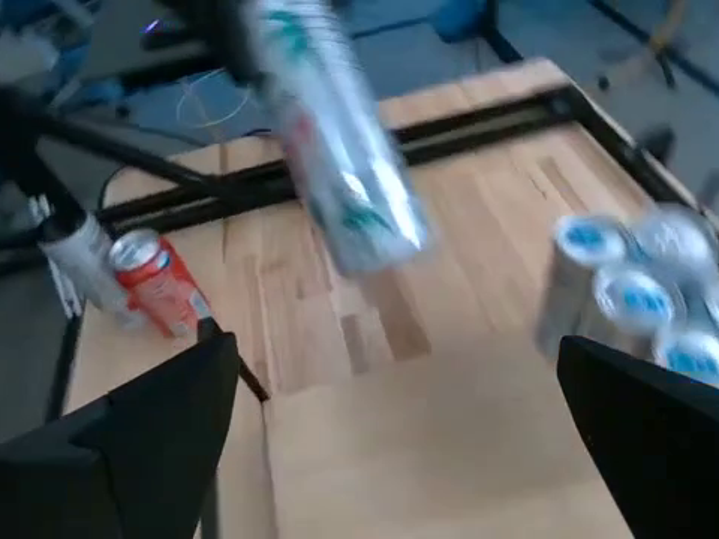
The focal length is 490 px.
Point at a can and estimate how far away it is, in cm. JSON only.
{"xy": [153, 276], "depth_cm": 48.6}
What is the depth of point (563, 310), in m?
0.374
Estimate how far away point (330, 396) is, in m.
0.442
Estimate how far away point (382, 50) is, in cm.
259.2
